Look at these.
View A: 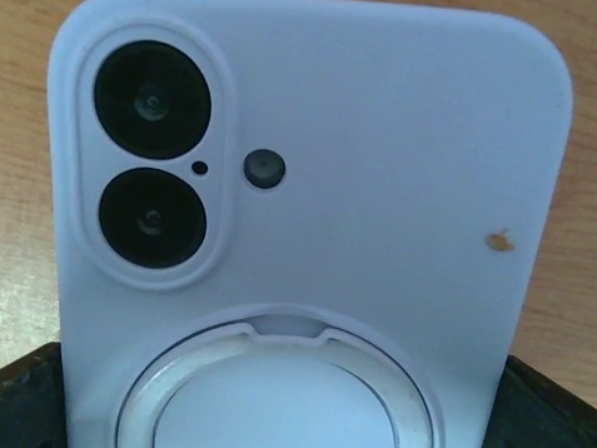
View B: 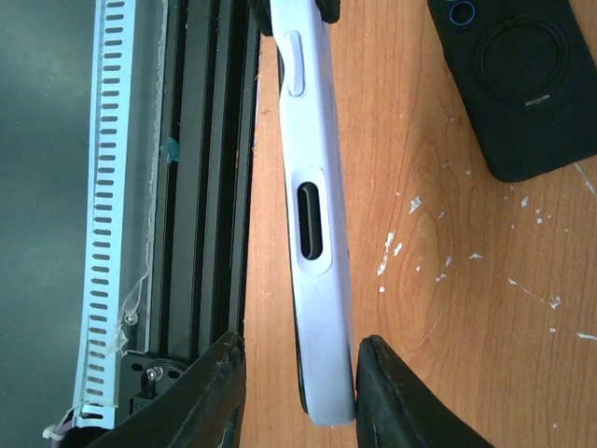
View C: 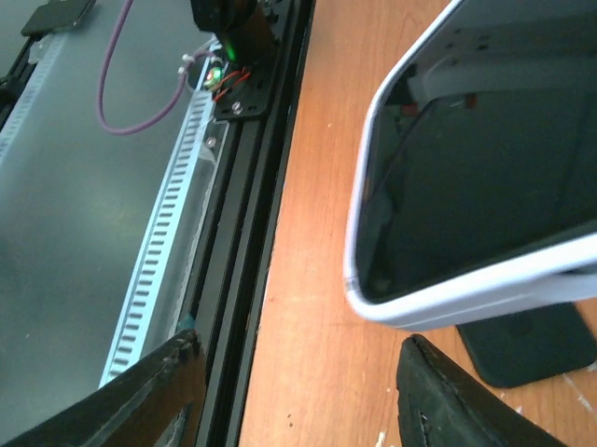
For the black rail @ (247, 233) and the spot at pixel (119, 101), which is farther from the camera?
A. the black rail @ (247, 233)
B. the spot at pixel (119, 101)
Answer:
B
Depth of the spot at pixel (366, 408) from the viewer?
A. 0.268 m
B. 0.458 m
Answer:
A
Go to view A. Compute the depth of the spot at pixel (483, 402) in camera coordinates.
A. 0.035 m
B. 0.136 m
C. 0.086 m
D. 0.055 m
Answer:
C
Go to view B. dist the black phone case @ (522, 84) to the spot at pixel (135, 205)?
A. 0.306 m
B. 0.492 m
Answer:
A
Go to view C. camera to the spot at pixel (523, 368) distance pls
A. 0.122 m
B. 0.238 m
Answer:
B
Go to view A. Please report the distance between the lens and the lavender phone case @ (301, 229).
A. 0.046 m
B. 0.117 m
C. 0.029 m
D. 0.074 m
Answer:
D
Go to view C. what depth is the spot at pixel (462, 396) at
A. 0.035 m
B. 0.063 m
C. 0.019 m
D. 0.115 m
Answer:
B
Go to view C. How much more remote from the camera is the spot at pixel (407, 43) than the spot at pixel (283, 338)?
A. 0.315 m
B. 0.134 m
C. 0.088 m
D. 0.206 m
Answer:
C
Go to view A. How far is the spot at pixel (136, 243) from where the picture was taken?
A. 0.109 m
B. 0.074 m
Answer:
B
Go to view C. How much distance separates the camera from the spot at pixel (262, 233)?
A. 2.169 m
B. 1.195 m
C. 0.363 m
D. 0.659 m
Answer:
C
